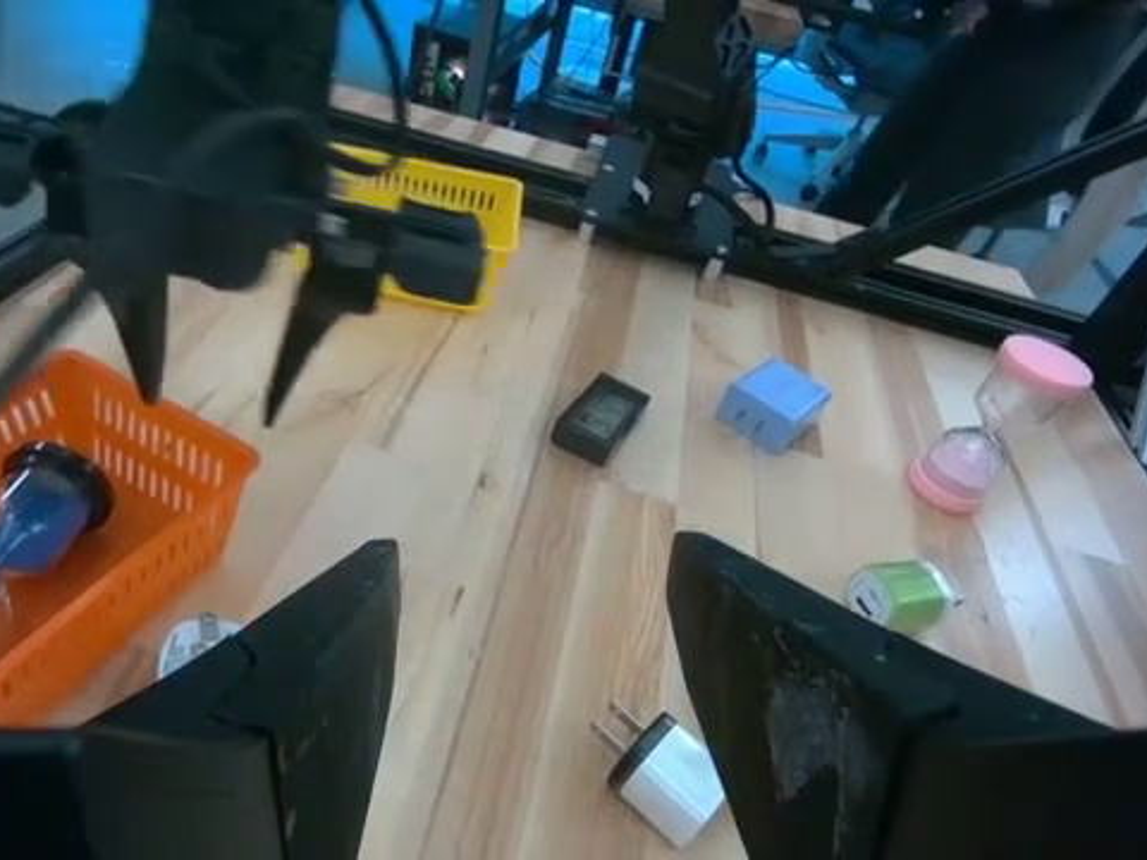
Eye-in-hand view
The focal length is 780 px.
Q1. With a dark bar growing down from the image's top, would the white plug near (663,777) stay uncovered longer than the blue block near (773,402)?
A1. Yes.

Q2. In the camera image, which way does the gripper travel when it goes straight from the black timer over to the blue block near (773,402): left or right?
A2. Right.

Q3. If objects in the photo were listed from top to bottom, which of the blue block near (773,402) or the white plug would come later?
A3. The white plug.

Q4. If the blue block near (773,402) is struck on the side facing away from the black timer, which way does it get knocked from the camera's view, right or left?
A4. Left.

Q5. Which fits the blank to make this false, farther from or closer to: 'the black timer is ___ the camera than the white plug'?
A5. Closer to.

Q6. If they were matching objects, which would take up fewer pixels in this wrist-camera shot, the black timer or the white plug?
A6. The black timer.

